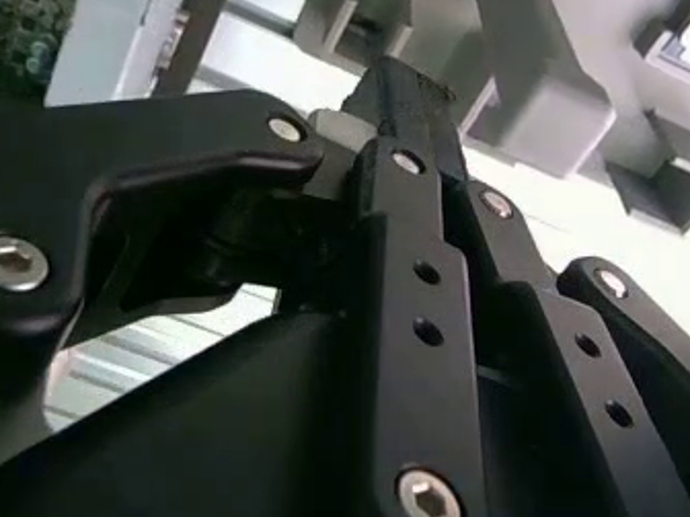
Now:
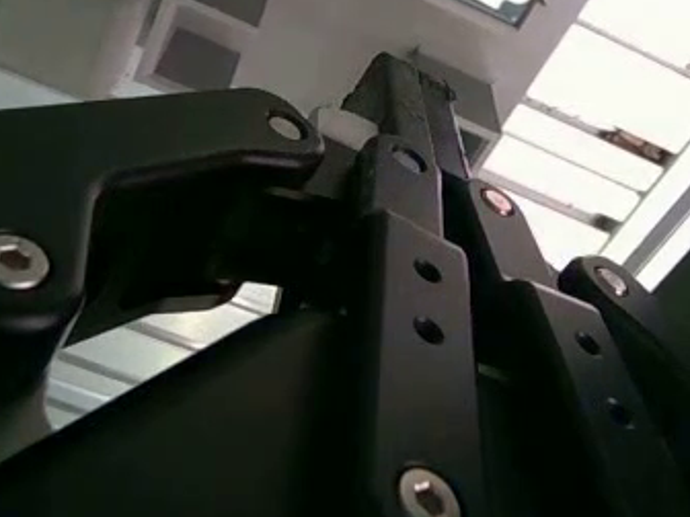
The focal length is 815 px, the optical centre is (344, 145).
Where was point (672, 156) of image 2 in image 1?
out of view
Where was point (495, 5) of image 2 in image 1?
out of view
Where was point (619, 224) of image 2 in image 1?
out of view
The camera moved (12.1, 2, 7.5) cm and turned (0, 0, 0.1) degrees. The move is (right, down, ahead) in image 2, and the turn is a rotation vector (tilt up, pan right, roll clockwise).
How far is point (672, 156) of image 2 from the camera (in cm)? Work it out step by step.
In image 1: out of view, so can't triangulate
Estimated depth ≈ 34.5 cm
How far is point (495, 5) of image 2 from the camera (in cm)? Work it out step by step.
In image 1: out of view, so can't triangulate
Estimated depth ≈ 29.0 cm
